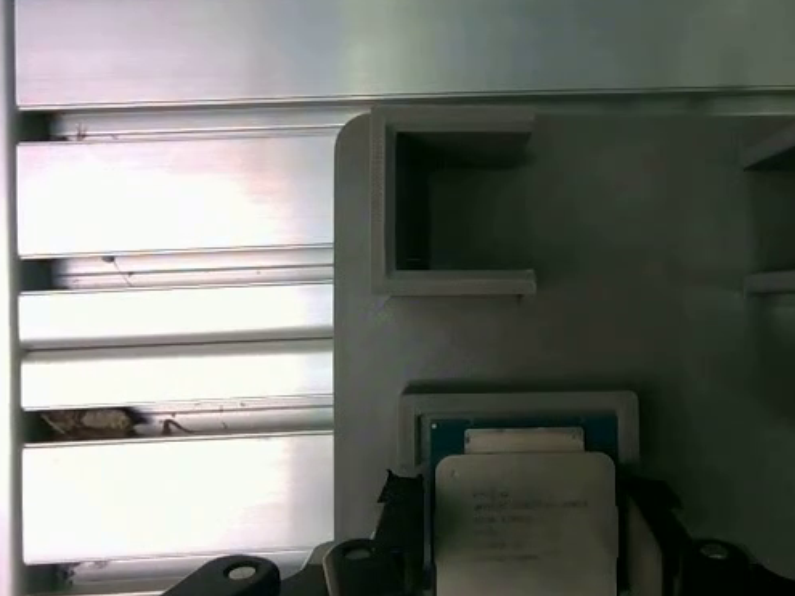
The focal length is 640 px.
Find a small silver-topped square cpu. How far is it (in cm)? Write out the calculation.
Position in the image: (524, 521)
Opposite edges: (434, 535), (617, 535)
Size in pixels = 617 - 434 = 183 px
Real size: about 4.3 cm
Distance = focal length * real size / size in pixels = 640 * 4.3 / 183 = 15.0 cm
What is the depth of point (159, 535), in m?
0.166
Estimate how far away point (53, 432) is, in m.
0.169
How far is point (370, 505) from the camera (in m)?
0.158
